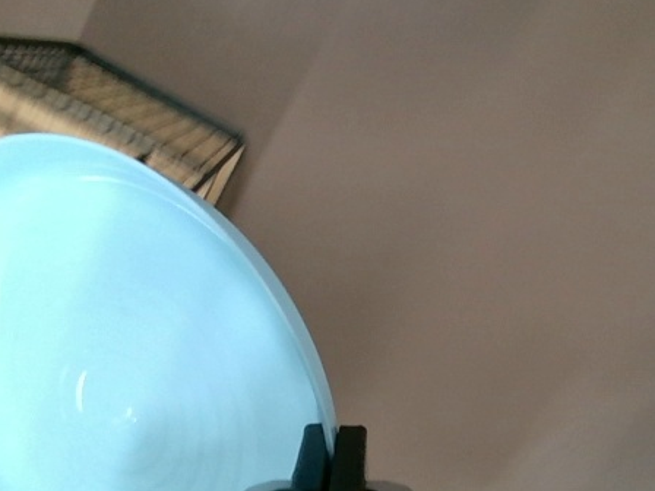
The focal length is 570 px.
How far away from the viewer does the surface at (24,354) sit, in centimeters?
The depth is 21.5 centimeters.

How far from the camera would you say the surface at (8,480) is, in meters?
The camera is 0.222 meters from the surface at (8,480).

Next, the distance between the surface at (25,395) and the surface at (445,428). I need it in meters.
0.488 meters or so.

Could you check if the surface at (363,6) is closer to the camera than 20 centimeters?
no

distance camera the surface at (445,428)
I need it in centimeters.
Roughly 61.5 centimeters.

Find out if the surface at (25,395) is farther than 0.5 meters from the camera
no

